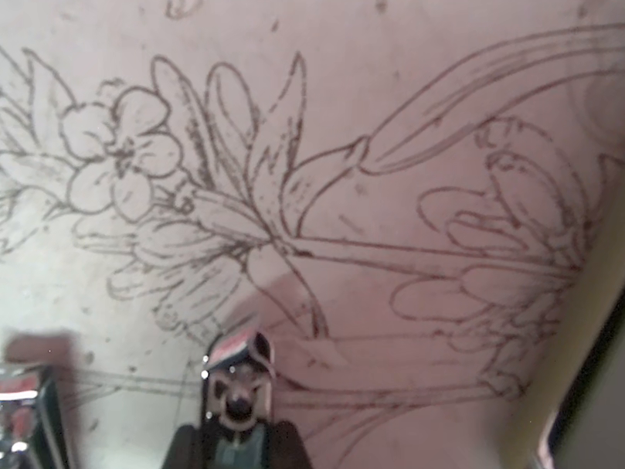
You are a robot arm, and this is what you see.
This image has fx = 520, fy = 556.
distance from camera to the small nail clipper at <233, 405>: 0.094 m
point <246, 214> camera depth: 0.089 m
the small nail clipper at <233, 405>–point <246, 214> distance: 0.031 m
direct distance point <246, 230>–point <114, 389>: 0.040 m
camera-to-point <285, 301> distance: 0.095 m
point <285, 301>–point <382, 425> distance: 0.029 m
